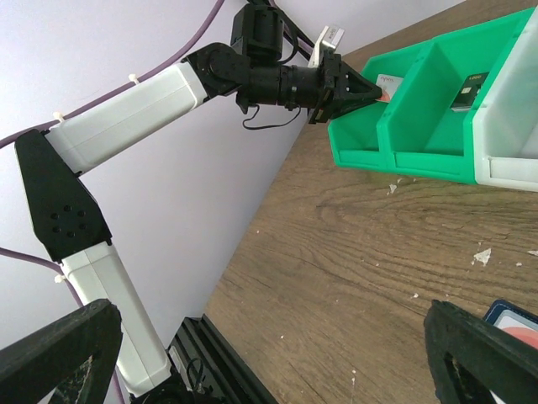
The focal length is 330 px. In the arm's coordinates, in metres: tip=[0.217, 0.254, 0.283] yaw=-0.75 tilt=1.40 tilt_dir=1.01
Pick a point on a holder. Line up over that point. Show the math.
Holder: pixel (513, 313)
Where the gripper would land: below the image
Error right in the image ≈ 0.018 m
Error up in the image ≈ 0.100 m
Image right, in the arm's axes = (cos(yaw), sin(yaw)) = (cos(-0.75), sin(-0.75)) = (0.732, -0.682)
Image up, in the arm's axes = (-sin(yaw), cos(yaw)) = (0.682, 0.732)
Move = error right × image right + error up × image up = 0.018 × (0.732, -0.682) + 0.100 × (0.682, 0.732) = (0.081, 0.061) m
Target = tip + move = (0.217, 0.254) + (0.081, 0.061) = (0.298, 0.315) m
Length of the move = √(0.081² + 0.061²) = 0.101 m
Lined up to begin with (within 0.02 m)? 0.101 ≥ 0.02, so no
